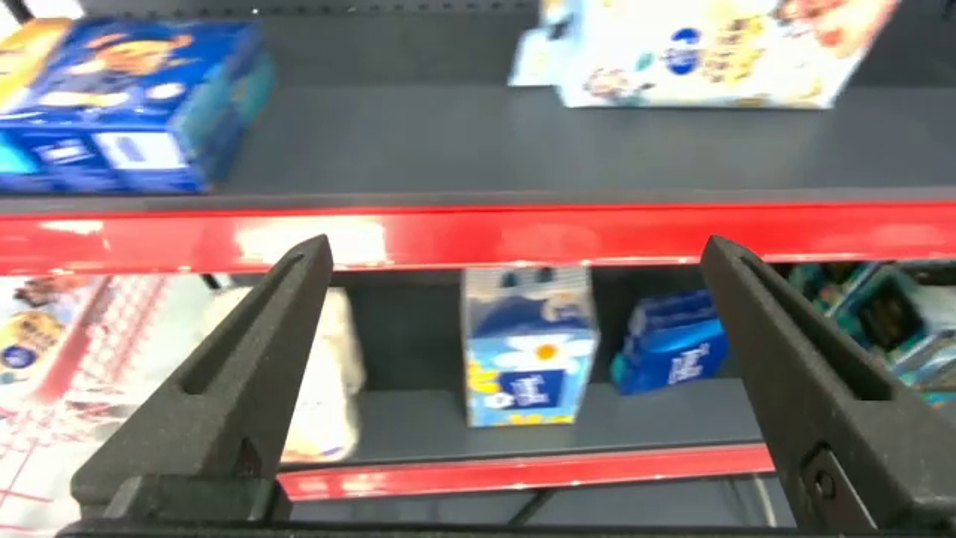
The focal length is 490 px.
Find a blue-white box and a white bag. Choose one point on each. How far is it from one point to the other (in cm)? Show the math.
Blue-white box: at (526, 359), depth ≈ 51.3 cm
White bag: at (320, 375), depth ≈ 50.3 cm
Offset across the image ≈ 21.4 cm
Depth offset = 51.3 - 50.3 = 1.0 cm
Straight-line distance = √(offset across the image² + depth offset²) = √(21.4² + 1.0²) = 21.4 cm
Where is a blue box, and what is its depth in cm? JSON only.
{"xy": [127, 97], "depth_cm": 27.3}
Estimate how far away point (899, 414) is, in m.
0.073
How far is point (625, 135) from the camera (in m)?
0.347
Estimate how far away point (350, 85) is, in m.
0.389
